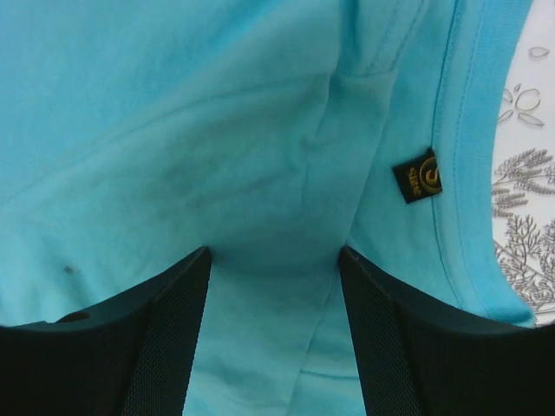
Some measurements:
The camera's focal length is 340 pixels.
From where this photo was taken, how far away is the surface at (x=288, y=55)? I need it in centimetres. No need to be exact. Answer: 13 centimetres
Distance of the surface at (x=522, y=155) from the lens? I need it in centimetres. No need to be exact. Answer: 13 centimetres
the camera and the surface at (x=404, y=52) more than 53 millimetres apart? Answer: yes
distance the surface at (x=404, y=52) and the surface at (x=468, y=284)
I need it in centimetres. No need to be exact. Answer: 10 centimetres
